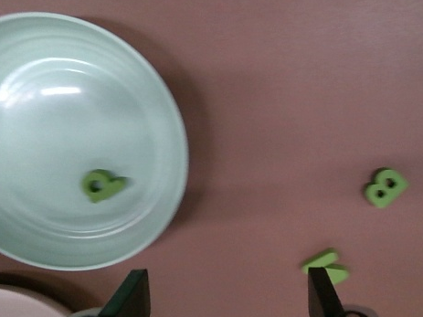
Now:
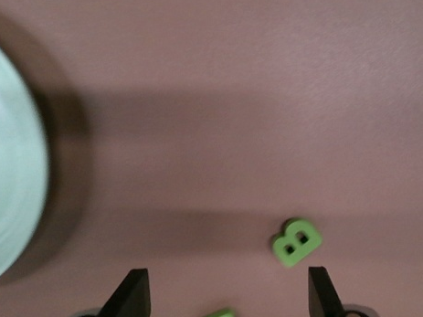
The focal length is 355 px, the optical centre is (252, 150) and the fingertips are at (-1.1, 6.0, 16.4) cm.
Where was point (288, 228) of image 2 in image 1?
[377, 177]
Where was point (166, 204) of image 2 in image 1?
[276, 166]
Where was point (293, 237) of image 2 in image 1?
[383, 183]
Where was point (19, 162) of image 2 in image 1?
[156, 145]
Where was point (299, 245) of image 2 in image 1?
[388, 189]
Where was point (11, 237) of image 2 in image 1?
[157, 207]
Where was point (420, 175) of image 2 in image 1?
out of view
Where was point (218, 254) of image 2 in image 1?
[321, 204]
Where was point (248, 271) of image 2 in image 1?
[347, 216]
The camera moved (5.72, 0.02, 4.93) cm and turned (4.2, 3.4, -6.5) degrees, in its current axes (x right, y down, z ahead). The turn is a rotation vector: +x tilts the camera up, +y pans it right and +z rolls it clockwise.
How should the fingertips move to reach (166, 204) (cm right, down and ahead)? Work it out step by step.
Same point in image 1: (276, 166)
Lens distortion: small
With the camera's turn undone = (276, 166) rotated by (-4.2, -3.4, 6.5) degrees = (252, 194)
Parallax in x = 252 - 166 = 86 px
Pixels from centre = 252 - 252 = 0 px
Depth = (focal length · move right - pixels from centre · move ahead) / parallax = (355 · 5.72 - 0 · 4.93) / 86 = (2030.6 - 0) / 86 = 2030.6 / 86 = 23.6 cm
Right of the camera = (x - centre x) · depth / focal length = (166 - 252) · 23.6 / 355 = -5.7 cm
Down from the camera = (y - centre y) · depth / focal length = (204 - 150) · 23.6 / 355 = 3.6 cm
From the fingertips = (right, down, depth) - fingertips = (-5.7, 3.6, 23.6) - (-1.1, 6.0, 16.4) = (-4.6, -2.4, 7.2) cm
Between the fingers? no
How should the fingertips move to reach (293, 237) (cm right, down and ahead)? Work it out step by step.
Same point in image 1: (383, 183)
Lens distortion: small
With the camera's turn undone = (383, 183) rotated by (-4.2, -3.4, 6.5) degrees = (355, 222)
Parallax in x = 355 - 293 = 62 px
Pixels from centre = 355 - 252 = 103 px
Depth = (focal length · move right - pixels from centre · move ahead) / parallax = (355 · 5.72 - 103 · 4.93) / 62 = (2030.6 - 507.79) / 62 = 1522.81 / 62 = 24.6 cm
Right of the camera = (x - centre x) · depth / focal length = (293 - 252) · 24.6 / 355 = 2.8 cm
Down from the camera = (y - centre y) · depth / focal length = (237 - 150) · 24.6 / 355 = 6.0 cm
From the fingertips = (right, down, depth) - fingertips = (2.8, 6.0, 24.6) - (-1.1, 6.0, 16.4) = (3.9, 0.0, 8.2) cm
Between the fingers? no
